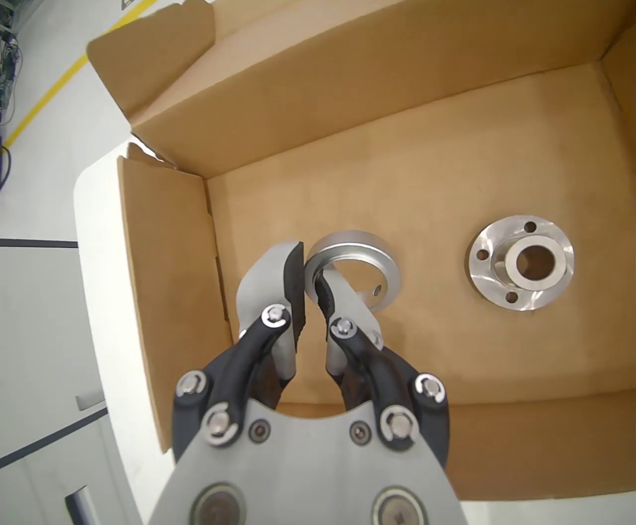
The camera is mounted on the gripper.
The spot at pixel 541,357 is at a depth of 13.6 centimetres.
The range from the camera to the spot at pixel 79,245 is 28.4 centimetres.
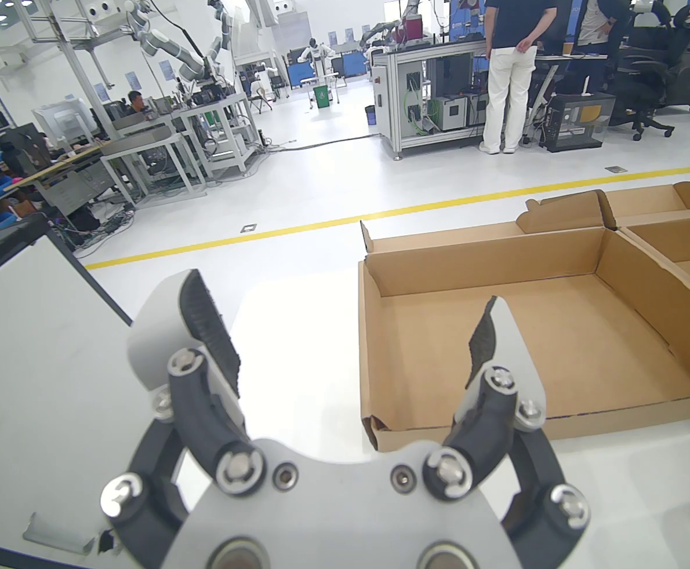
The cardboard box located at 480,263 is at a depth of 37.1 centimetres.
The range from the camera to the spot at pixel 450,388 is 27.9 centimetres.
